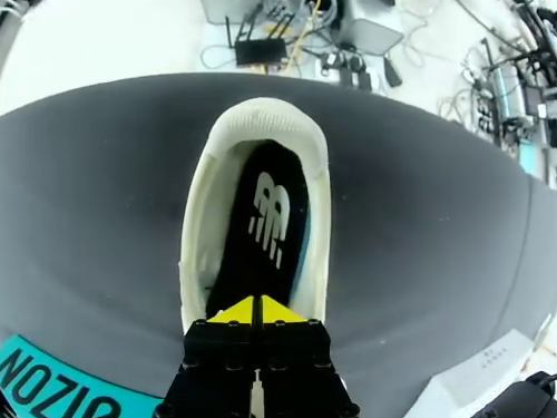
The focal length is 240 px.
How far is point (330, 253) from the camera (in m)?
0.205
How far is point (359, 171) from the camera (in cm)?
19.7
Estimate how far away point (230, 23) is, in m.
0.703
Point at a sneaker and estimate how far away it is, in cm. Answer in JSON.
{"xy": [256, 214], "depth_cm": 15.0}
